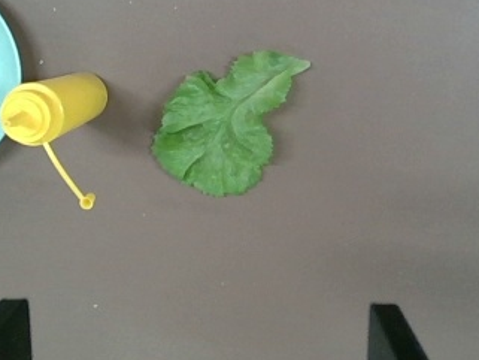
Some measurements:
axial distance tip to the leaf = 15.6 in.
